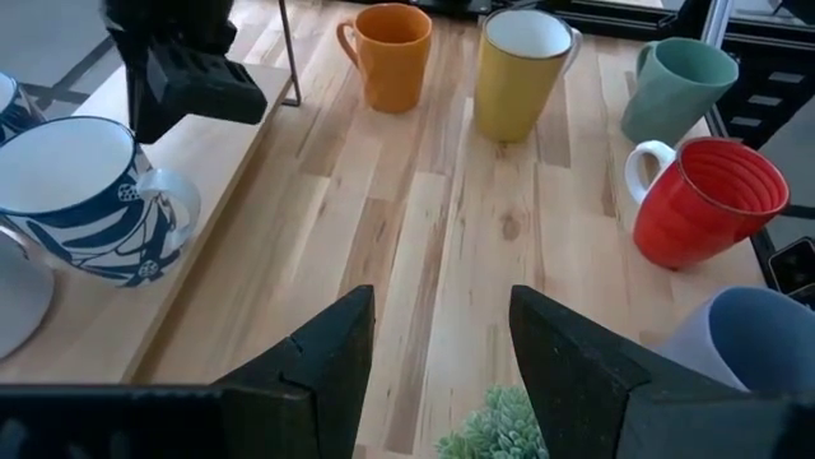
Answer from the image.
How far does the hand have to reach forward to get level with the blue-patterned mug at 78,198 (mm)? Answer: 137 mm
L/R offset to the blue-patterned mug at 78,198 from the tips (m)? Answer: left 0.207 m
